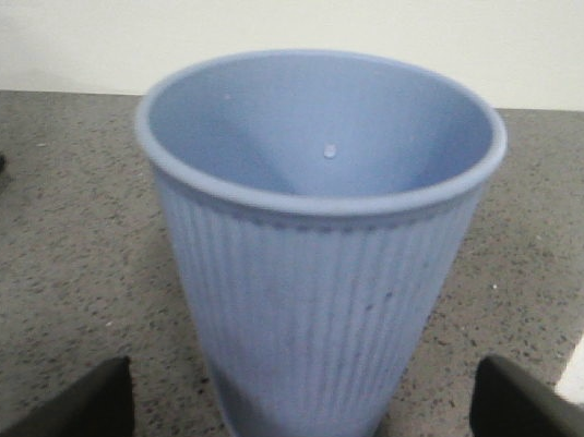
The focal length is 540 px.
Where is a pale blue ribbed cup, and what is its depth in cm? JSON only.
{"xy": [322, 174], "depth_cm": 15.8}
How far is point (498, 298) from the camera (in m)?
0.236
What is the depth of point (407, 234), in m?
0.098
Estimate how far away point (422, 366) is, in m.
0.202
